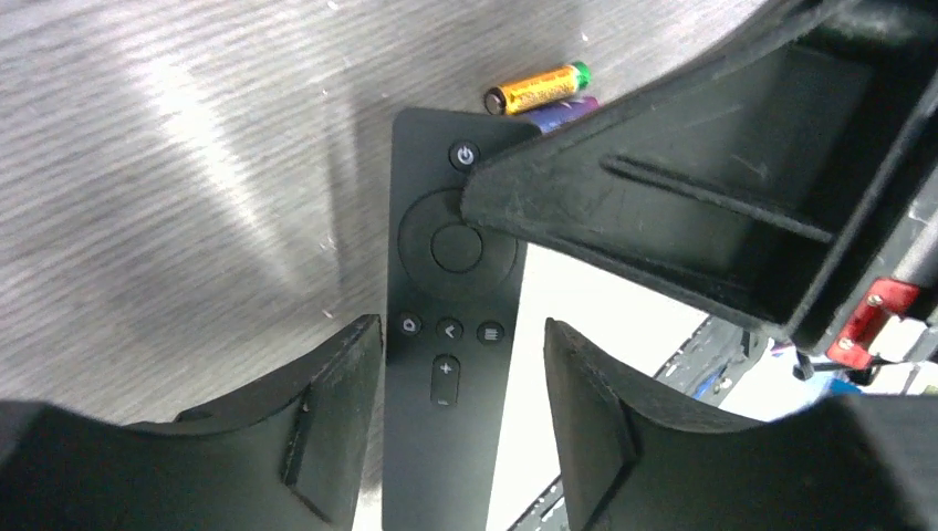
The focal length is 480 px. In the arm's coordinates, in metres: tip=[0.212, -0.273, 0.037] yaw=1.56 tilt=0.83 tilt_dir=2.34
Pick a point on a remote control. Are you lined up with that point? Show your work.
Remote control: at (448, 332)
Going straight down, the gripper lands at: (458, 325)
Offset right in the picture ≈ -0.010 m
Offset up in the picture ≈ 0.003 m
Picture right, in the arm's axes = (cos(yaw), sin(yaw)) = (cos(1.56), sin(1.56)) = (0.011, 1.000)
Picture up, in the arm's axes = (-sin(yaw), cos(yaw)) = (-1.000, 0.011)
Move = offset right × picture right + offset up × picture up = -0.010 × (0.011, 1.000) + 0.003 × (-1.000, 0.011) = (-0.003, -0.010) m
Target = tip + move = (0.212, -0.273) + (-0.003, -0.010) = (0.209, -0.283) m
Distance to move = √((-0.003)² + (-0.010)²) = 0.010 m
Lined up (within 0.02 m)? 0.010 < 0.02, so yes
